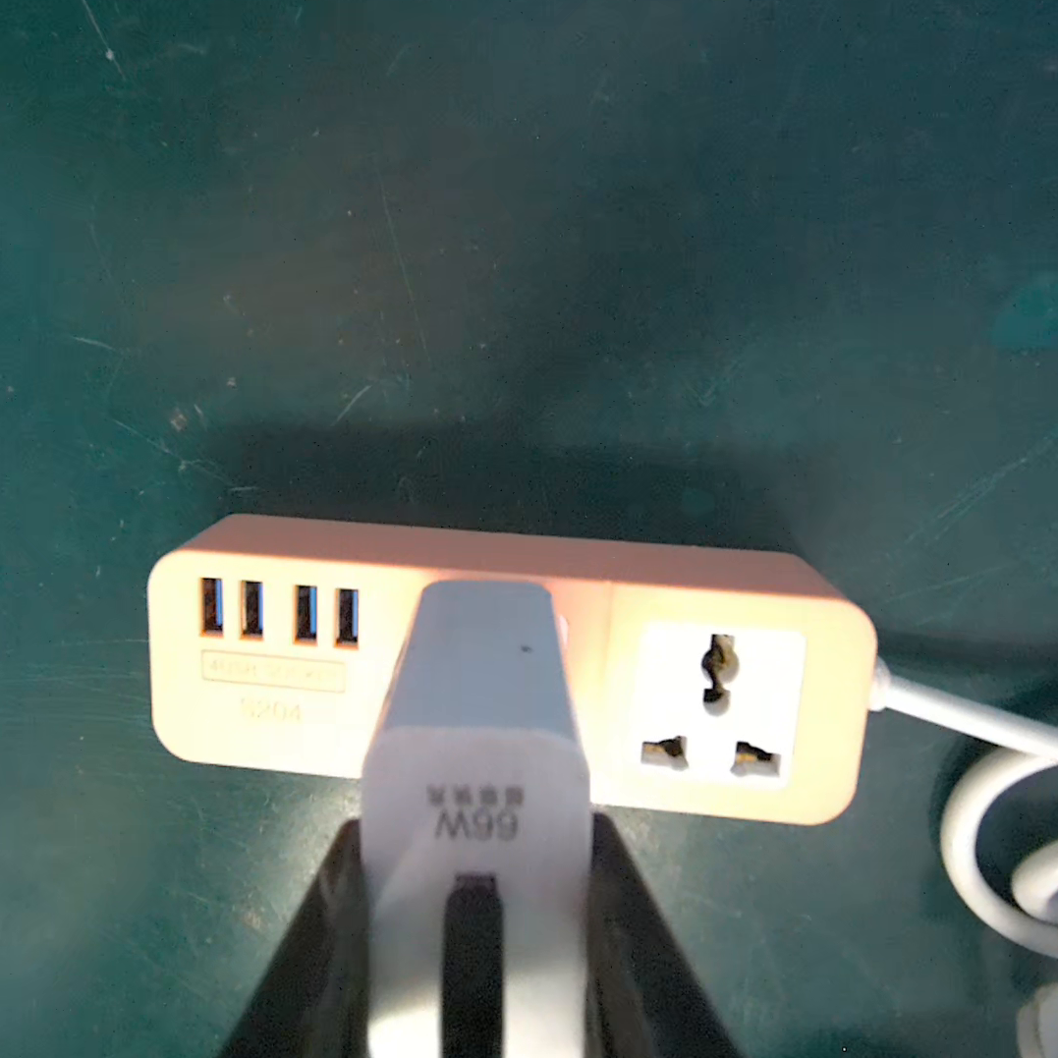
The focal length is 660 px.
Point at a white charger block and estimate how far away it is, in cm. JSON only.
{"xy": [477, 715], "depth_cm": 8.0}
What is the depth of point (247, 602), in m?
0.150
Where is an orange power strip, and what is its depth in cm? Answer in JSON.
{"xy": [273, 673], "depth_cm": 15.0}
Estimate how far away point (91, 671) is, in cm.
18.8
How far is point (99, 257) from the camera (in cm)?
17.0
